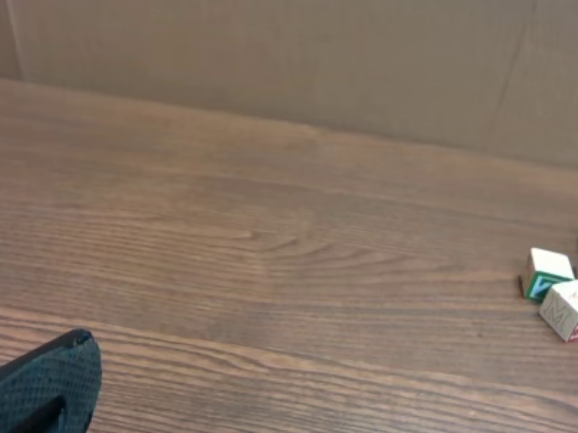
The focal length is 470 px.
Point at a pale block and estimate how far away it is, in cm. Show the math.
Position in the image: (550, 270)
Endpoints: (540, 302), (555, 253)
Size in pixels = √((555 - 540)² + (302 - 253)²) = 51 px
Real size ≈ 4.2 cm
Depth = focal length × real size / size in pixels = 470 × 4.2 / 51 = 38.7 cm
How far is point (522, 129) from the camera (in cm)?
60.1
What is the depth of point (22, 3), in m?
0.588
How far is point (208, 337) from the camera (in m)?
0.302
